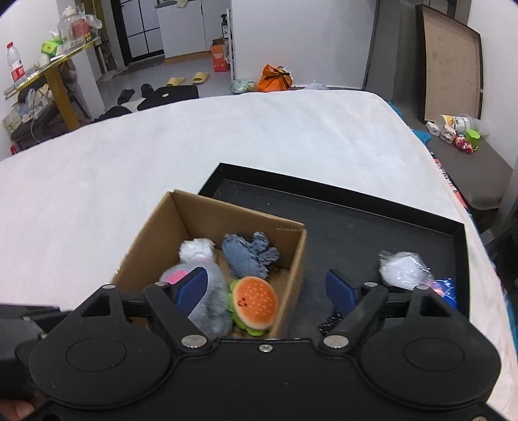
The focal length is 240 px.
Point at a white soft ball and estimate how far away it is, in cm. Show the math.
Position in the image: (196, 249)
Opposite edges: (178, 250), (214, 250)
Span in pixels = 214 - 178 = 36 px
Physical span ≈ 4.0 cm
Distance = focal length × physical span / span in pixels = 240 × 4.0 / 36 = 26.7 cm
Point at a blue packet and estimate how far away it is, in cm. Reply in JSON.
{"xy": [448, 291], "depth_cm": 23.4}
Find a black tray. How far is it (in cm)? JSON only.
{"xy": [372, 233], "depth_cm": 31.4}
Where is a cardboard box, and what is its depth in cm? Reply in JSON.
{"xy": [155, 233], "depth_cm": 22.6}
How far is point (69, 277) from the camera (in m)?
0.28
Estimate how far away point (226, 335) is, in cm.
22.3
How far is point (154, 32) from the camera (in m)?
2.07
